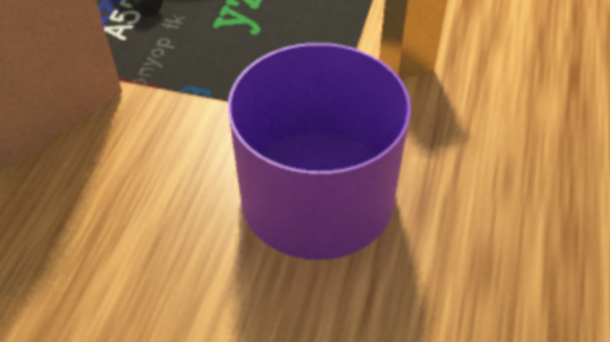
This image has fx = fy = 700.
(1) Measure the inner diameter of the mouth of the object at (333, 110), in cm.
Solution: 7.0 centimeters
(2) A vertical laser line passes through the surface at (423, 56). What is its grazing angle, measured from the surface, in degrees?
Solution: 0°
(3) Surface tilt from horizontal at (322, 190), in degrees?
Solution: 90°
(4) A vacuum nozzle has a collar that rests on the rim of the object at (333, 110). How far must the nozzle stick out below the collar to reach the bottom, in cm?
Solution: 5.6 centimeters
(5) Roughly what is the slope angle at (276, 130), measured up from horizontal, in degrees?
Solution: 89°
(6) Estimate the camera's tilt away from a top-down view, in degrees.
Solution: 39°
